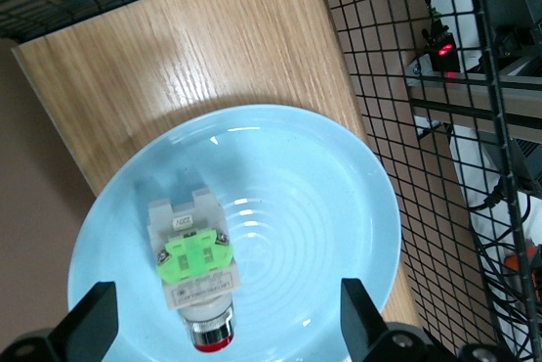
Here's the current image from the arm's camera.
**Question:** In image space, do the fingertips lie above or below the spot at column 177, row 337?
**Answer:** The fingertips appear above the spot at column 177, row 337 in the image.

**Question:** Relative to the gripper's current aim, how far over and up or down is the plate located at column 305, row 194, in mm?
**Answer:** The alignment correction needed for the plate in the end effector's frame is 40 millimeters to the right and 28 millimeters up.

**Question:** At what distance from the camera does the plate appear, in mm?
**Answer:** Relative to the camera, the plate sits at a depth of 223 millimeters.

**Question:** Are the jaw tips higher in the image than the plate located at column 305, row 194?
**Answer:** No.

